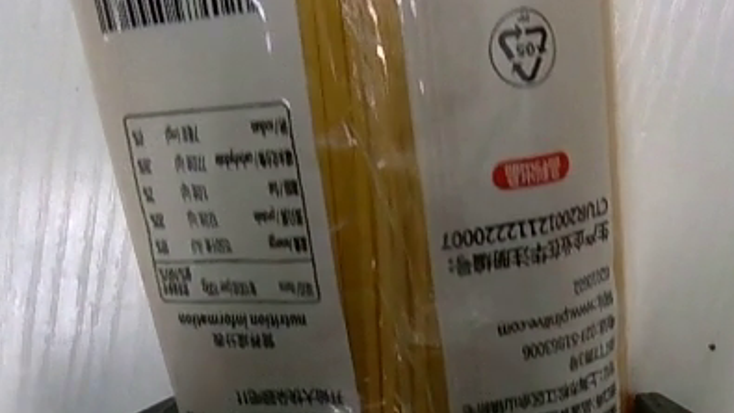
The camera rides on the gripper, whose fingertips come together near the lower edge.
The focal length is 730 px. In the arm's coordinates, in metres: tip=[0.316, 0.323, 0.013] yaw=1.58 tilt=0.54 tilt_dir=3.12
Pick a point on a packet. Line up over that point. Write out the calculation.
Packet: pixel (394, 246)
Spot straight below the gripper: (419, 408)
Offset right in the image ≈ -0.003 m
Offset up in the image ≈ 0.041 m
Image right, in the arm's axes = (cos(yaw), sin(yaw)) = (cos(1.58), sin(1.58)) = (-0.009, 1.000)
Image up, in the arm's axes = (-sin(yaw), cos(yaw)) = (-1.000, -0.009)
Move = offset right × image right + offset up × image up = -0.003 × (-0.009, 1.000) + 0.041 × (-1.000, -0.009) = (-0.041, -0.003) m
New position = tip + move = (0.316, 0.323) + (-0.041, -0.003) = (0.275, 0.320) m
Length of the move = √((-0.041)² + (-0.003)²) = 0.041 m
Lined up before the move (within 0.02 m)? 0.041 ≥ 0.02, so no
